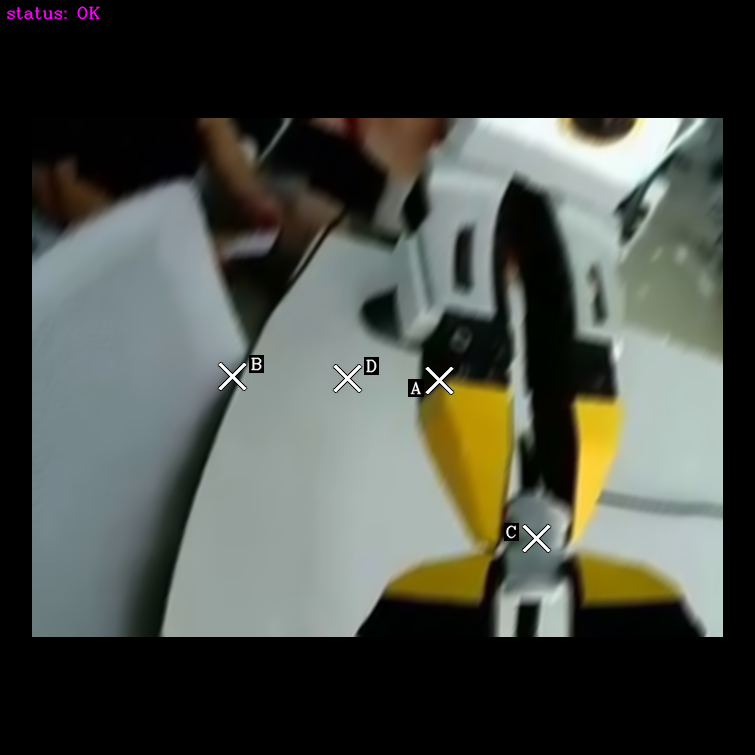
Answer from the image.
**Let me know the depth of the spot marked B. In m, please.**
0.393 meters

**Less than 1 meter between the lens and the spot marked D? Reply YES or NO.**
YES

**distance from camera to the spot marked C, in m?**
0.110 meters

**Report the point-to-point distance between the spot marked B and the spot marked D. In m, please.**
0.106 meters

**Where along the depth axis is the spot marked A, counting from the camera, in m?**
0.127 meters

